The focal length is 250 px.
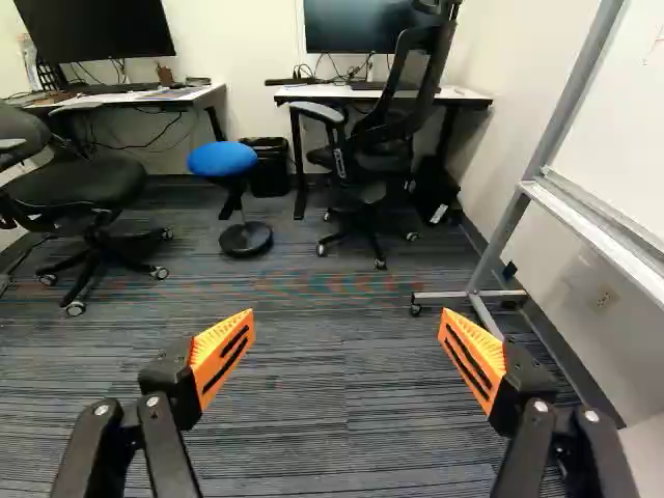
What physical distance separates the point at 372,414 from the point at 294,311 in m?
0.563

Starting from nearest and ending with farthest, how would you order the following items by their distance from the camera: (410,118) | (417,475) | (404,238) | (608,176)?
(608,176)
(417,475)
(410,118)
(404,238)

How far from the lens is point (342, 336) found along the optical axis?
1.104 meters

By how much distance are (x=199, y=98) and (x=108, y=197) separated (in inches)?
30.56

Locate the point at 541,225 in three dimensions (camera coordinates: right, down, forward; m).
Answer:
(0.895, -0.152, 1.090)

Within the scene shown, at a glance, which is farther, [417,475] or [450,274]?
[450,274]

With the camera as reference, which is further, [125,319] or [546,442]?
[125,319]

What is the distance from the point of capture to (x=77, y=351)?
3.355 ft

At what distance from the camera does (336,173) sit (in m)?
1.251

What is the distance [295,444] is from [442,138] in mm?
2091

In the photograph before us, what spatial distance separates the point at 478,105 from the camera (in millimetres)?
1430

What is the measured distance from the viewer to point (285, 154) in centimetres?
194.0

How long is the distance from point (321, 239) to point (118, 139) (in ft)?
6.237

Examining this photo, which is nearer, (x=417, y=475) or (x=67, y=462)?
(x=67, y=462)

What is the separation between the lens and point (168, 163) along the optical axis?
2.091 metres

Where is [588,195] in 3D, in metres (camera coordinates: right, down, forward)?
(0.617, -0.159, 0.599)

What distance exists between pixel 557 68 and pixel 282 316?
160.3cm

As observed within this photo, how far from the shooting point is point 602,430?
0.088 metres

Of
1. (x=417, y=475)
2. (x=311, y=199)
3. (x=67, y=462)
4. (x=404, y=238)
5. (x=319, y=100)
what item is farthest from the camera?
(x=311, y=199)

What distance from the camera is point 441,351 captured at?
105.2 centimetres

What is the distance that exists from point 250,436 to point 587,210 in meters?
1.187

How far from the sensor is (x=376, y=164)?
1.168 m

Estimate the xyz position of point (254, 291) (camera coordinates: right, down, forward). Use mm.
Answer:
(-457, 166, 1304)
